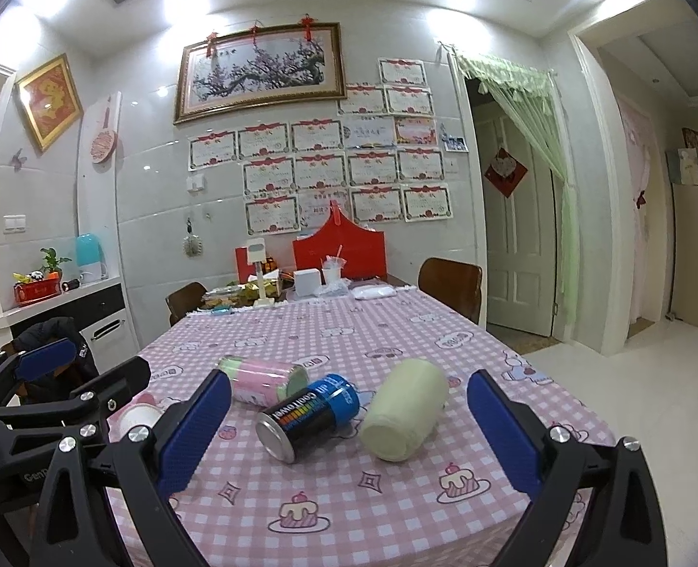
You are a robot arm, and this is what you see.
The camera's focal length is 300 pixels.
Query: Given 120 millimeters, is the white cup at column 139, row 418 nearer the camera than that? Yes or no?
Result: no
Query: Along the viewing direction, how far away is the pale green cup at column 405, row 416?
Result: approx. 255 millimeters
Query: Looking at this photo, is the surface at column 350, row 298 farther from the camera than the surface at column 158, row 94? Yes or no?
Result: no
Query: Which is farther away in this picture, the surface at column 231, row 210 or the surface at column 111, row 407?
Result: the surface at column 231, row 210
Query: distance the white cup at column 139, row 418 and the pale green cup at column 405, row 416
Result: approx. 290 millimeters
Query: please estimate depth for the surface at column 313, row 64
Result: approx. 1290 millimeters
